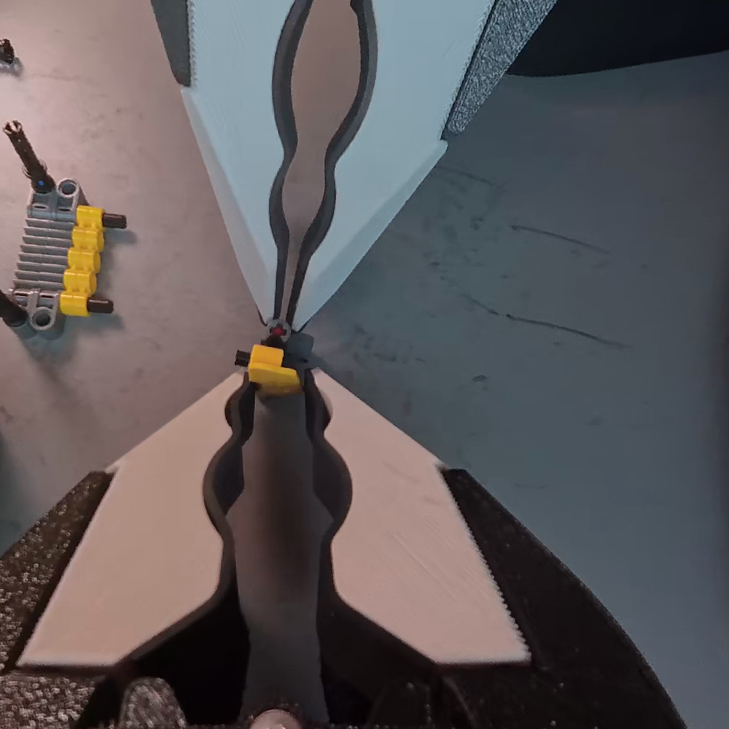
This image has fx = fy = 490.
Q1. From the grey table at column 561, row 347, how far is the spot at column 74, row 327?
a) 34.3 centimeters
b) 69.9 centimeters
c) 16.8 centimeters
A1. c) 16.8 centimeters

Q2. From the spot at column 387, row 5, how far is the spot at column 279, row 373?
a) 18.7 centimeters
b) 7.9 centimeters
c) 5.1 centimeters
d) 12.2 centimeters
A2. b) 7.9 centimeters

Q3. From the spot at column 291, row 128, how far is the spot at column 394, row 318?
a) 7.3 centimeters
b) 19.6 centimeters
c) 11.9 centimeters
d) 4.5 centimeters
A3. a) 7.3 centimeters

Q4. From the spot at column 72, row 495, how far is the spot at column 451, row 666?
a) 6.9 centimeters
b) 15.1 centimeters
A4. a) 6.9 centimeters

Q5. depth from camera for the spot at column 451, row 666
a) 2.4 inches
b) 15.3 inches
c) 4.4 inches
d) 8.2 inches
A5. a) 2.4 inches

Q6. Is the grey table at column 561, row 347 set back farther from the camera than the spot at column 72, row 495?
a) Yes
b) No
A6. a) Yes

